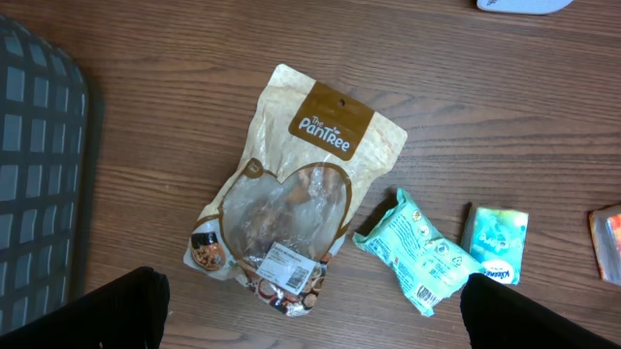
distance from camera to the point at (x=242, y=251)?
(A) 21.6in
(B) 6.8in
(C) 12.1in
(D) 3.8in
Answer:
(C)
Measure how far the point at (x=60, y=273) and the point at (x=533, y=296) are from each other.
(A) 19.0in
(B) 9.6in
Answer:
(A)
depth from camera for the point at (x=452, y=41)
(A) 13.1in
(B) 22.1in
Answer:
(A)
I'd like the distance from the camera to the point at (x=238, y=131).
(A) 13.4in
(B) 4.9in
(C) 8.1in
(D) 3.0in
Answer:
(A)
Along the viewing direction, how far away is the point at (x=60, y=273)?
(A) 5.9in
(B) 11.9in
Answer:
(B)
For this image, is the point at (x=506, y=111) less than 20in away from the camera?
(A) No
(B) Yes
Answer:
(B)
What's the depth of the point at (x=321, y=201) in this frame?
(A) 12.4in
(B) 22.5in
(C) 6.8in
(D) 3.8in
Answer:
(A)
Estimate depth: the point at (x=533, y=296).
(A) 3.8in
(B) 7.1in
(C) 13.2in
(D) 24.5in
Answer:
(C)
